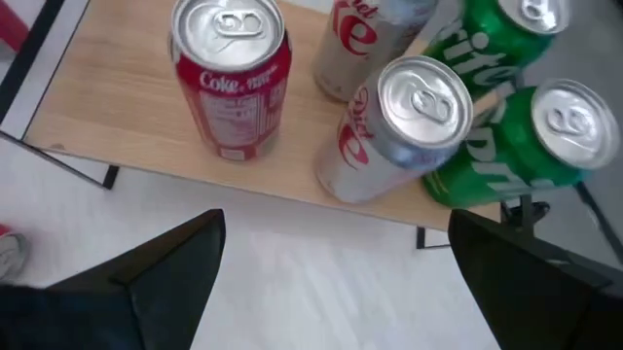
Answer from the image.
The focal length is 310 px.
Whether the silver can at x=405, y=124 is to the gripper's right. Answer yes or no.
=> yes
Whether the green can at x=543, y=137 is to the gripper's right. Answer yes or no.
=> yes
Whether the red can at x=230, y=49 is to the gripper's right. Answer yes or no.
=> no
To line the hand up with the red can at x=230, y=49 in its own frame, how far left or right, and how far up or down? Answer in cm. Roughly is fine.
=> 5 centimeters to the left; 6 centimeters up
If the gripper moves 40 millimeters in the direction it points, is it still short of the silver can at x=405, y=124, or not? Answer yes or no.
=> yes
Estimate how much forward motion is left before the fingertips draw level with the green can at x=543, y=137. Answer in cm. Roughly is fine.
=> roughly 7 centimeters
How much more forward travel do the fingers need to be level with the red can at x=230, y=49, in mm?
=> roughly 65 millimeters
